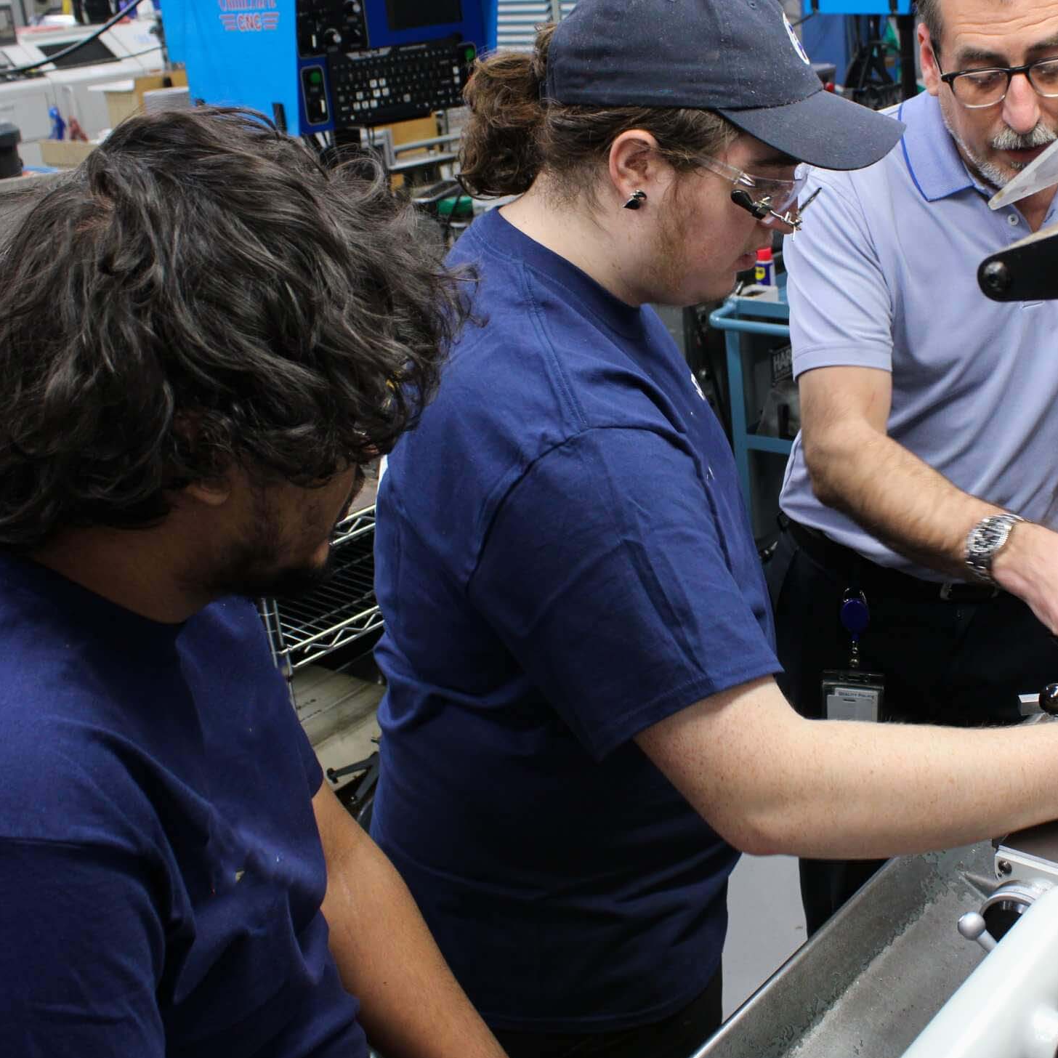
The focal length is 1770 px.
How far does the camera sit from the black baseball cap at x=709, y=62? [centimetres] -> 126.3 cm
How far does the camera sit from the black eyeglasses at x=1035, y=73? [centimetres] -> 175.7 cm
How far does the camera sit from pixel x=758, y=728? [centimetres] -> 114.4 cm
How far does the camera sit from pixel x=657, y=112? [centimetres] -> 126.6 cm
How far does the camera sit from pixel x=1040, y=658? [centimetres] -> 186.2 cm
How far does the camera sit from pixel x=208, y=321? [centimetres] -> 94.8 cm
